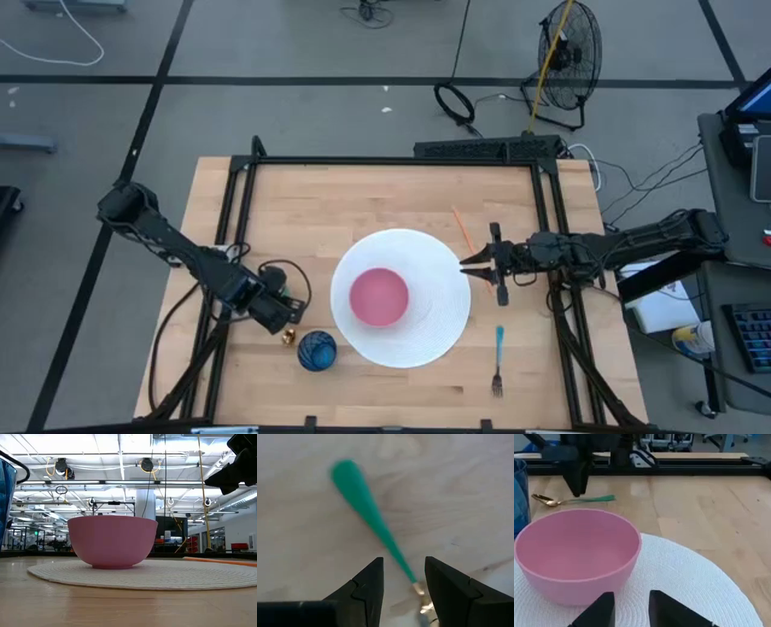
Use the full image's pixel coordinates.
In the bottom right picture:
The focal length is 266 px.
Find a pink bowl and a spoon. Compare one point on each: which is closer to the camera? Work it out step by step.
Pink bowl: pixel (577, 554), depth ≈ 38.8 cm
Spoon: pixel (575, 499), depth ≈ 56.1 cm
Depths: 38.8 < 56.1
Closer: pink bowl
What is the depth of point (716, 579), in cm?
36.0
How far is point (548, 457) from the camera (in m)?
0.44
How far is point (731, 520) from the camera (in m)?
0.49
